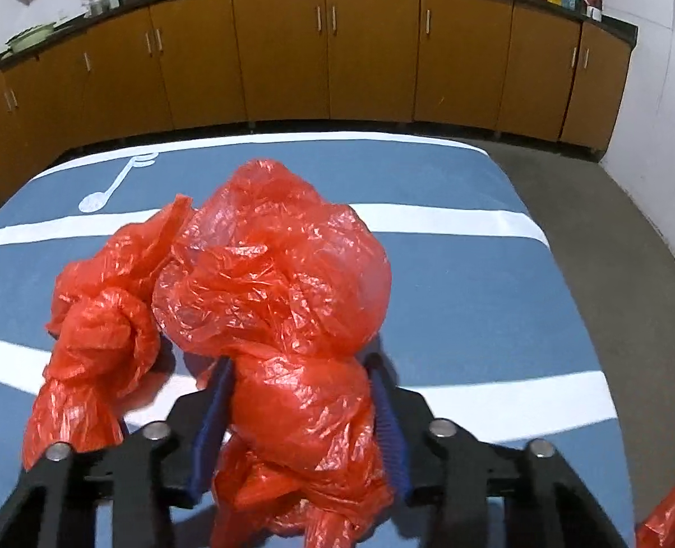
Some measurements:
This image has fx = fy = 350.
Can you estimate how far the spot at (377, 124) is from the spot at (186, 526) (centimetres)? Number only.
=> 160.4
Determine whether the spot at (152, 319) is located at a distance greater than 5 centimetres from the camera.
=> Yes
From where this photo was taken, how far away is the spot at (377, 124) (centimetres)? Number only.
=> 147.5
Distance of the spot at (274, 537) from the lens (centimetres)? Number only.
=> 9.5
At what distance from the camera does the spot at (186, 526) appear (centimetres)? Number only.
=> 9.4
Estimate how far from the lens the spot at (512, 510) is. In centimetres, please. Number only.
=> 5.9
